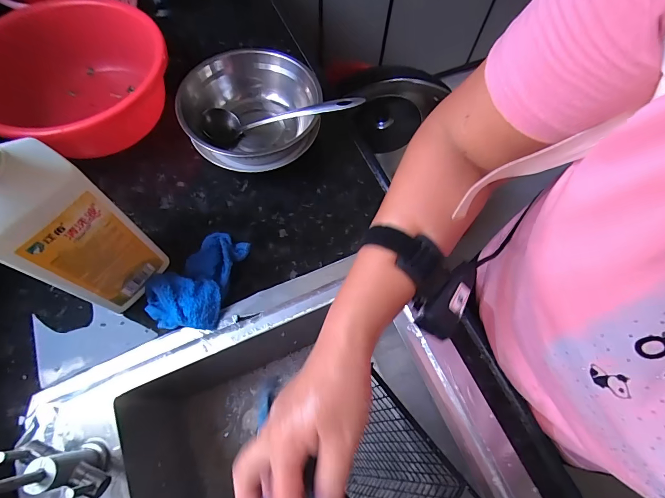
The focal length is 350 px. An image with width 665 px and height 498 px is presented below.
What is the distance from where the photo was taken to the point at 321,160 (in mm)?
555

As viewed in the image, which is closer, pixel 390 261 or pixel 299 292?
pixel 390 261

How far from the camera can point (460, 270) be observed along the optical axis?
12.24 inches

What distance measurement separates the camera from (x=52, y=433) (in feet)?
1.292

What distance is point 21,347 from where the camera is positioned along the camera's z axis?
0.432 meters

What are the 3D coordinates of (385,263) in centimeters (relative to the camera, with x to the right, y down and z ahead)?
(4.1, 1.1, 27.3)

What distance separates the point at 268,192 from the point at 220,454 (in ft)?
1.390

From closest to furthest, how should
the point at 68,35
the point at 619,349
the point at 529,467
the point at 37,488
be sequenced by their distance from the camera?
the point at 619,349
the point at 37,488
the point at 529,467
the point at 68,35

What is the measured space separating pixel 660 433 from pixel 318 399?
195 mm

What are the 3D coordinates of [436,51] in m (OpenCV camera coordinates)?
(0.427, -0.811, 1.426)

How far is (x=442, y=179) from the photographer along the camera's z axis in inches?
11.12

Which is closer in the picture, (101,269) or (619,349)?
(619,349)

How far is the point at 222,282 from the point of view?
17.74 inches

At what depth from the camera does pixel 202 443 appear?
0.552 meters

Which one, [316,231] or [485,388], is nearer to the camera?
[485,388]

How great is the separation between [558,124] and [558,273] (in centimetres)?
9.3

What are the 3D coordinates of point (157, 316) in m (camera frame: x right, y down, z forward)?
(-0.217, 0.083, 0.430)

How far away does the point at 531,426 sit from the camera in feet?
1.336

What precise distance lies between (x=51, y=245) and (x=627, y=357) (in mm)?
427

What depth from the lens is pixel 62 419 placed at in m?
0.400

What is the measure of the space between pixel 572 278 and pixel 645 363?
2.16 inches

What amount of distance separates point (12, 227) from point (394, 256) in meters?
0.297

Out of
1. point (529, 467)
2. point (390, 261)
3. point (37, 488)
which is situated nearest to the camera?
point (390, 261)
